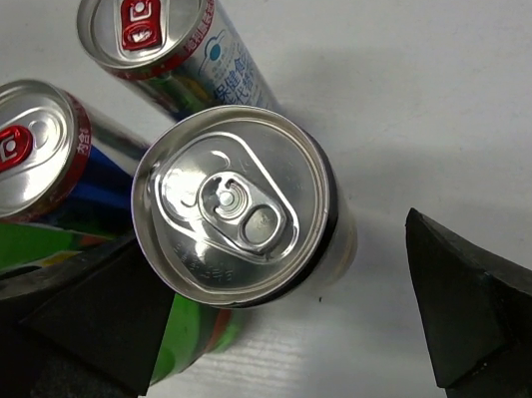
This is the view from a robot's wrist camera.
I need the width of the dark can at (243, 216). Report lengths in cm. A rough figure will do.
around 5cm
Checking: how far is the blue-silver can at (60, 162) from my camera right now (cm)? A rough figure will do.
around 13cm
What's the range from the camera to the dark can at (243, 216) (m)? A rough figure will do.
around 0.10m
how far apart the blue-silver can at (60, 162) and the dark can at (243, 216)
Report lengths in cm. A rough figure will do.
around 8cm
